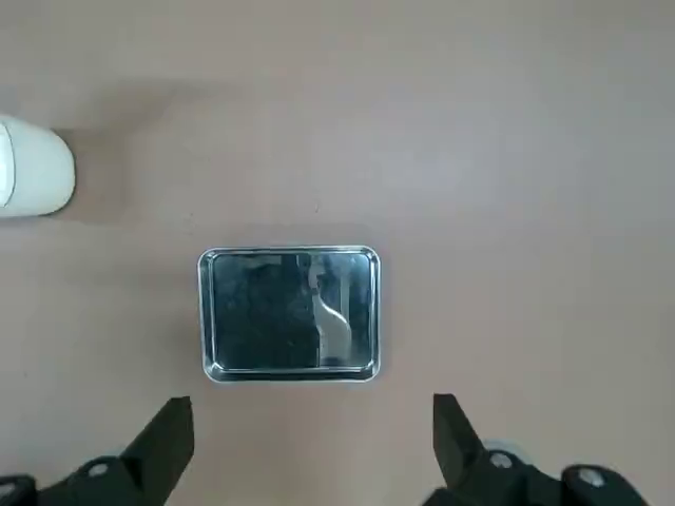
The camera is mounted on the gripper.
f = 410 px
Tell me how far into the scene pixel (x=209, y=237) sits, measured from the camera. Report lengths in m. Reply in plain English. Close to 0.606 m.
What's the distance from my viewpoint to pixel (x=330, y=259), in m? Reply in plain English. That's 0.600 m.
From the camera, how far is pixel (x=456, y=354), in m? Reply in plain English. It's about 0.617 m away.
What's the range from the camera to pixel (x=72, y=286), in m? Reply in plain English. 0.617 m.
Compute the norm of the vector from pixel (x=19, y=320) to pixel (x=330, y=259). Report lengths in m. Reply in plain English. Roughly 0.490 m.
Could you estimate how far pixel (x=412, y=151) is from the camera, in m? Reply in plain English. Its depth is about 0.587 m.
Measure how far pixel (x=209, y=237) and pixel (x=72, y=286) are from each other. Report lengths in m. Reply in plain English. It's about 0.226 m.
